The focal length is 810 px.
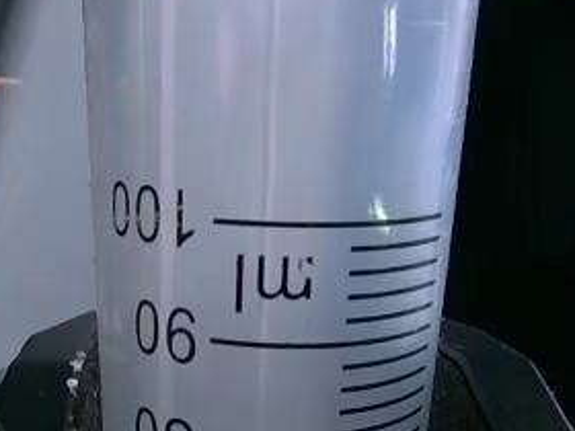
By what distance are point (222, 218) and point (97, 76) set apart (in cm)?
1.9

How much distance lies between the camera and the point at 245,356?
71mm

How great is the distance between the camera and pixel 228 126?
0.224 ft

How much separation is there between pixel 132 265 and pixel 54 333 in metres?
0.019

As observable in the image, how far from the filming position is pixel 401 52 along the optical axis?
0.072m

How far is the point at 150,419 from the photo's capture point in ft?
0.244

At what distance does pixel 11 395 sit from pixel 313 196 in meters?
0.034

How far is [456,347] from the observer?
0.085m

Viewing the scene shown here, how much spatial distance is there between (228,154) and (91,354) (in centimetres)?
2.8

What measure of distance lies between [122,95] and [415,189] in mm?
27

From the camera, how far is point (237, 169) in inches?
2.70

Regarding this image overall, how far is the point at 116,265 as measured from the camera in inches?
2.93

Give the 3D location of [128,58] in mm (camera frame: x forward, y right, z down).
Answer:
(71, -14, -14)

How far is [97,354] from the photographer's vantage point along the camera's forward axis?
0.275ft

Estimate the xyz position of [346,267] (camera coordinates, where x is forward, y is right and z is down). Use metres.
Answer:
(0.071, 0.005, 0.005)

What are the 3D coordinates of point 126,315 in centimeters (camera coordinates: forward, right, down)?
(7.4, -1.5, 0.9)

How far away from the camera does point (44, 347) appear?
8.2cm
